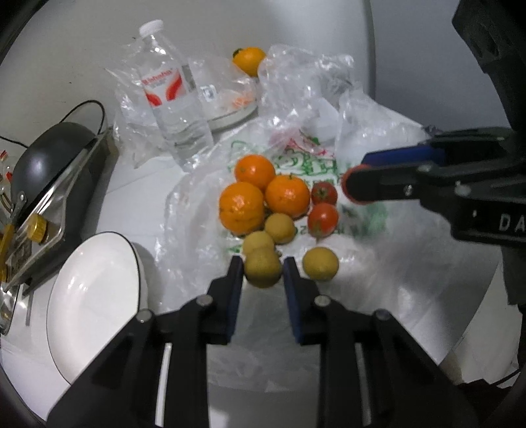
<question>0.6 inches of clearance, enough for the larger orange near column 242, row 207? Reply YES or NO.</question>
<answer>NO</answer>
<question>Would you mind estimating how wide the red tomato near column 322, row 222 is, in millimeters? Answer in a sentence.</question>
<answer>To fit around the red tomato near column 322, row 222, the fingers should spread 25 millimeters.</answer>
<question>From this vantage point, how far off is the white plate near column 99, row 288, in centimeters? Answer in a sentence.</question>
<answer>The white plate near column 99, row 288 sits 15.6 centimeters from the camera.</answer>
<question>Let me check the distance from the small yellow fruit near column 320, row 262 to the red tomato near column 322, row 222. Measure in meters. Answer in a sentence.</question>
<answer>The real-world distance between the small yellow fruit near column 320, row 262 and the red tomato near column 322, row 222 is approximately 0.037 meters.</answer>
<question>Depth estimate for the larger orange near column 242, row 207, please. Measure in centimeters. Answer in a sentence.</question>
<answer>Relative to the camera, the larger orange near column 242, row 207 sits at a depth of 15.7 centimeters.</answer>
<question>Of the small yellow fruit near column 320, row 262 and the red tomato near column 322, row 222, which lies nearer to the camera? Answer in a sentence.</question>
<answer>Comparing how far the small yellow fruit near column 320, row 262 and the red tomato near column 322, row 222 are from the camera, the nearer is the small yellow fruit.</answer>
